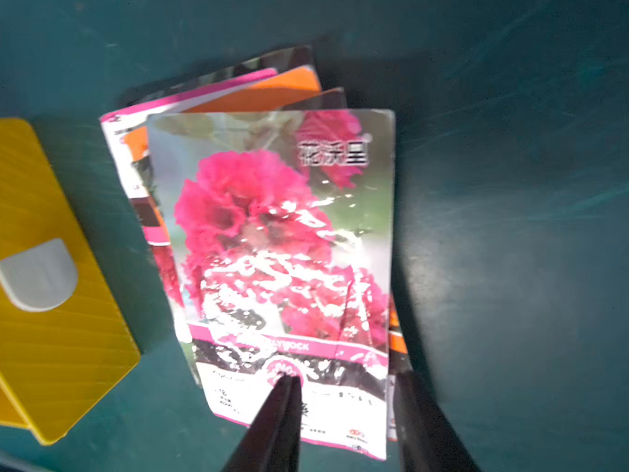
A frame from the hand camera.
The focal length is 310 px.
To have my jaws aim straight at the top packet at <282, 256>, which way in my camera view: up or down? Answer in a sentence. In the wrist camera frame, the gripper points at the top packet at <282, 256> by going up.
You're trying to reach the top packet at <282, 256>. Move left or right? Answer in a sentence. In the photo, the top packet at <282, 256> is found to the left of the gripper.
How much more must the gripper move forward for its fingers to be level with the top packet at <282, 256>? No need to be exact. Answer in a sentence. Looking down the gripper's axis, the fingertips are behind the top packet at <282, 256> by 6 centimeters.
